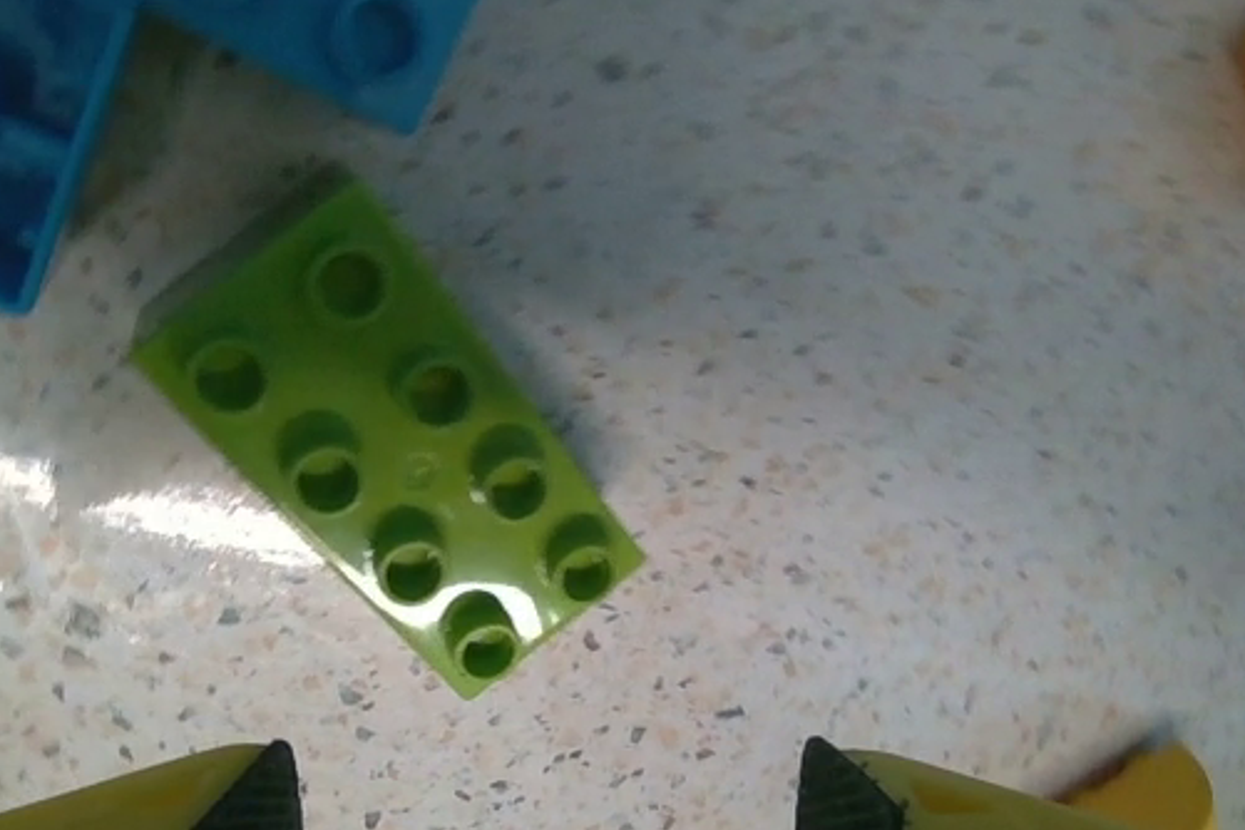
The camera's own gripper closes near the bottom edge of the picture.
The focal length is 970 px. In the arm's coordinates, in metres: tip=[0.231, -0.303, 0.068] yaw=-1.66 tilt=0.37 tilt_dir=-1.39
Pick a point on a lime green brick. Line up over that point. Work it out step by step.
Lime green brick: at (388, 468)
Going straight down, the gripper lands at: (459, 619)
Offset right in the picture: about -0.007 m
Offset up in the picture: about 0.021 m
Picture right, in the arm's axes = (cos(yaw), sin(yaw)) = (cos(-1.66), sin(-1.66)) = (-0.089, -0.996)
Picture up, in the arm's axes = (-sin(yaw), cos(yaw)) = (0.996, -0.089)
Move = offset right * picture right + offset up * picture up = -0.007 * (-0.089, -0.996) + 0.021 * (0.996, -0.089) = (0.022, 0.005) m
Goal = tip + move = (0.231, -0.303) + (0.022, 0.005) = (0.253, -0.298) m
Length of the move = sqrt(0.022^2 + 0.005^2) = 0.023 m
Already lined up (within 0.02 m)? 0.023 >= 0.02, so no
